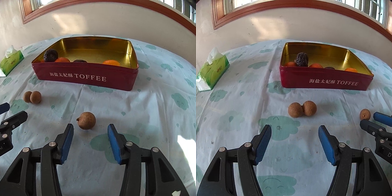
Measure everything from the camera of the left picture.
The depth of the red tin at (x=91, y=77) is 16.8 cm.
The distance between the lens and the single longan at (x=86, y=120) is 11.7 cm.
For the point at (x=99, y=126) versus the point at (x=63, y=87), the deeper object is the point at (x=63, y=87).
A straight line from the red tin at (x=91, y=77) to the single longan at (x=86, y=120) would be 8.5 cm long.
